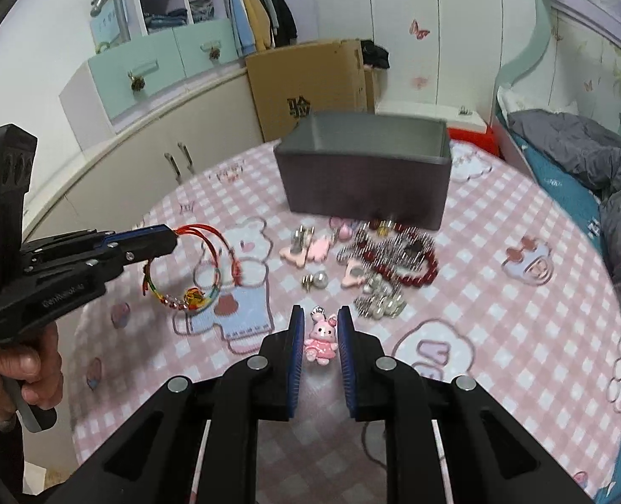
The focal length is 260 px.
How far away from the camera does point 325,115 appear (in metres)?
0.25

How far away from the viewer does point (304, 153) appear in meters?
0.20

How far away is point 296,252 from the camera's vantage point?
0.21 metres

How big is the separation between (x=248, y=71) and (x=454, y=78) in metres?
1.19

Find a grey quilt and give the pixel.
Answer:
(608,176)

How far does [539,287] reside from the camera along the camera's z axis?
0.477ft

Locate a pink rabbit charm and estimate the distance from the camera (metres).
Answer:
(321, 340), 0.119 metres

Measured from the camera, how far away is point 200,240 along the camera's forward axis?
24.8 centimetres

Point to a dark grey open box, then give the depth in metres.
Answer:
(364, 166), 0.184 metres

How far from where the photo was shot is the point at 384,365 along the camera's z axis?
0.08 metres

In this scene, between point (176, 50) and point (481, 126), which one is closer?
point (176, 50)

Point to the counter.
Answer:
(510, 320)

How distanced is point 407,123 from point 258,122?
1063 mm

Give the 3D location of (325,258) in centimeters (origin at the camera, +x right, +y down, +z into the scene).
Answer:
(1.1, 0.5, 20.5)

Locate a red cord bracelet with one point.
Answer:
(195, 265)

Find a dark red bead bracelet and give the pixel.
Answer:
(421, 265)

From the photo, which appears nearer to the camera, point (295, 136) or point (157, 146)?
point (295, 136)

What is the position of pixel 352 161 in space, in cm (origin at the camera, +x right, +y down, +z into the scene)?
(3.1, -6.7, 18.4)

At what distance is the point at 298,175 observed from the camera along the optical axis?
21.3cm

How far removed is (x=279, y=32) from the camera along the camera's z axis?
1.05 m

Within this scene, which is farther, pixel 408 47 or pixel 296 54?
pixel 408 47

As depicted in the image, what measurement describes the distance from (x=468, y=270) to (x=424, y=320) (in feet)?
0.19
